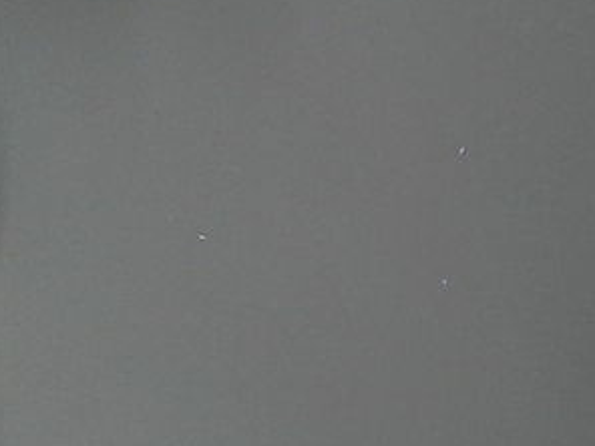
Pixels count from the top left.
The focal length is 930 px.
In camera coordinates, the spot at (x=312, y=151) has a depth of 13.7 inches.
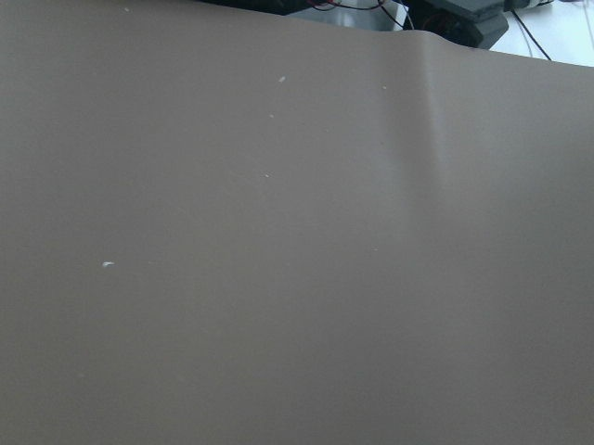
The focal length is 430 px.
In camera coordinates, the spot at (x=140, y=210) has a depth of 14.4 inches.
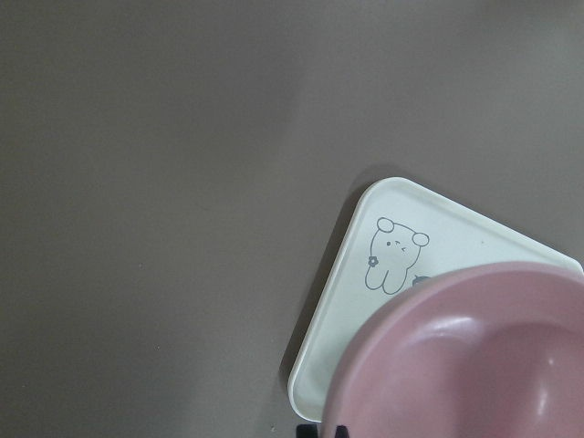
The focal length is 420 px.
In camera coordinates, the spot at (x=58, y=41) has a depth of 10.2 inches.
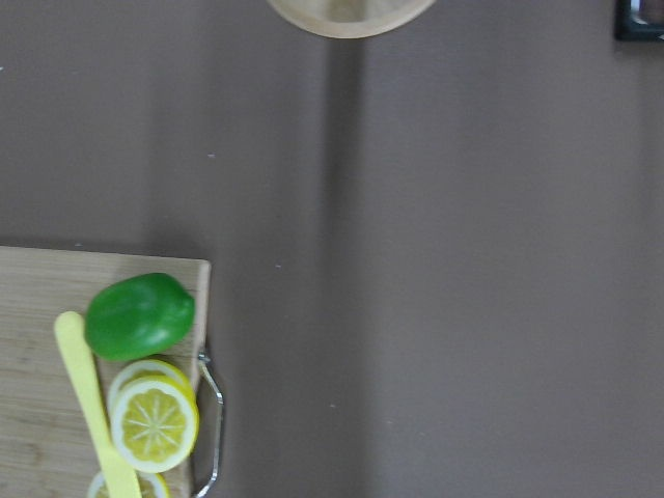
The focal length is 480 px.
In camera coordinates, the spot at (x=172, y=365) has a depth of 12.6 inches.
